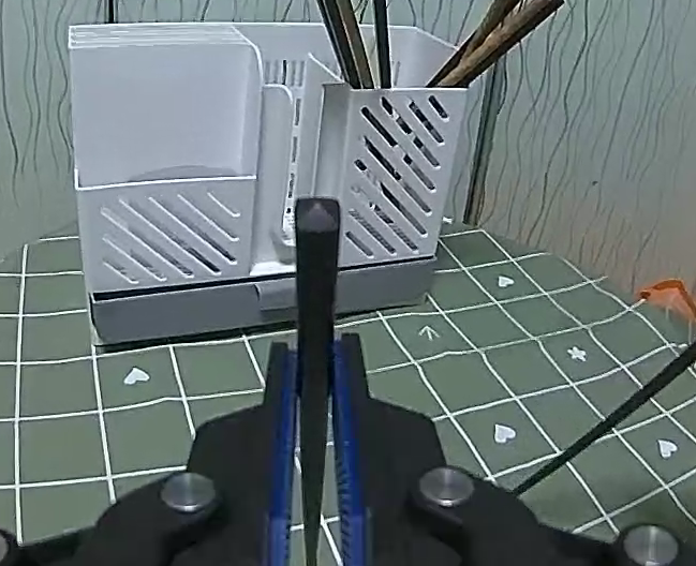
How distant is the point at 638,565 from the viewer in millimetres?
68

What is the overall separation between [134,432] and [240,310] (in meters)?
0.11

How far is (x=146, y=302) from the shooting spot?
0.38 metres

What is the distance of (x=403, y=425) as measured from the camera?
100mm

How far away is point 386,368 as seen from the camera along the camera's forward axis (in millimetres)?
413

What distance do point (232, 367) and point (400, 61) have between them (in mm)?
243

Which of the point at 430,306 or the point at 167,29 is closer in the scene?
the point at 167,29

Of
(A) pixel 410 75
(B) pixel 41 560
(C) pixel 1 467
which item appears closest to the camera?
(B) pixel 41 560

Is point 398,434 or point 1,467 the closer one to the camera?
point 398,434

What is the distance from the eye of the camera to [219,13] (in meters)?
0.67

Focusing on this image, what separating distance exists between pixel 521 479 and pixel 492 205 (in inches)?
21.41

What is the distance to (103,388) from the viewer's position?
0.36 m

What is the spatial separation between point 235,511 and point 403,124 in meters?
0.34

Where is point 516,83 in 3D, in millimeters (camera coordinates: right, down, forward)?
(205, -236, 750)

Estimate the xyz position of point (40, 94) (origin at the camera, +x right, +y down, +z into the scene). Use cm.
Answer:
(-36.0, -21.4, 68.9)

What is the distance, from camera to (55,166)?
742mm

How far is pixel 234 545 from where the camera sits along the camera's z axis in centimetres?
7.7
